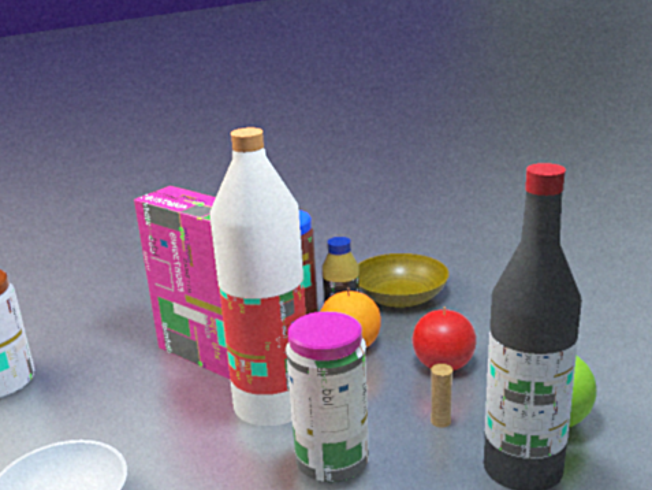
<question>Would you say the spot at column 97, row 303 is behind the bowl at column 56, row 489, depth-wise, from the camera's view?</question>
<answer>yes</answer>
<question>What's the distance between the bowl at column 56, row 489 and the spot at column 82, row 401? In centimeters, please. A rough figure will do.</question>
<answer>16cm</answer>
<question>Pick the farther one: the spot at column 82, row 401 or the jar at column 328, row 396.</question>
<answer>the spot at column 82, row 401</answer>
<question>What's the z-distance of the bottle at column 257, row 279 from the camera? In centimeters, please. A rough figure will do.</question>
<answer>75cm</answer>
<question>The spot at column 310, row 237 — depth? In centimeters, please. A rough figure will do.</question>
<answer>97cm</answer>
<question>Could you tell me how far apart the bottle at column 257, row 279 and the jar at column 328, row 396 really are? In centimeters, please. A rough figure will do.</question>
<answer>14cm</answer>
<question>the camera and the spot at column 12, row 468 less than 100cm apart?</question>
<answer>yes</answer>
